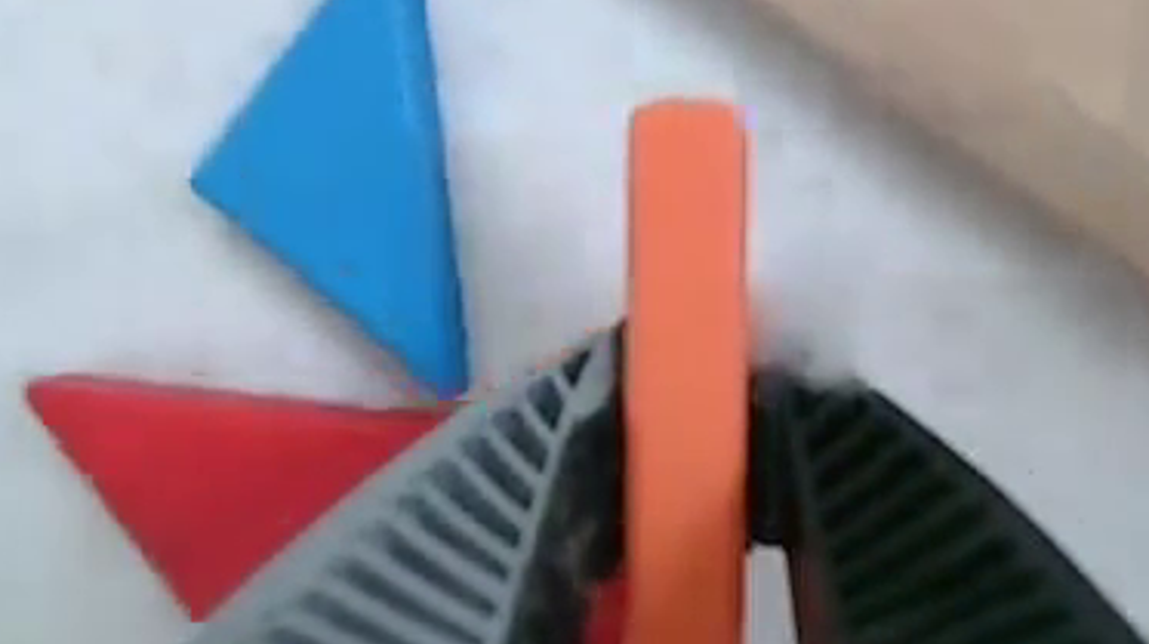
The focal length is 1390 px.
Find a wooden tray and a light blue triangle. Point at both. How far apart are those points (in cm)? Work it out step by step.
Wooden tray: at (981, 115), depth ≈ 14.6 cm
Light blue triangle: at (349, 164), depth ≈ 14.2 cm
Offset in the image plane ≈ 6.5 cm
Depth offset = 14.6 - 14.2 = 0.4 cm
Straight-line distance = √(offset in the image plane² + depth offset²) = √(6.5² + 0.4²) = 6.5 cm
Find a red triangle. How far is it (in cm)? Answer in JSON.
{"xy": [214, 469], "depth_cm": 14.1}
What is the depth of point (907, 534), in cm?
9.7
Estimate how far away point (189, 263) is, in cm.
15.0
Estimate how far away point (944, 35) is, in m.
0.146
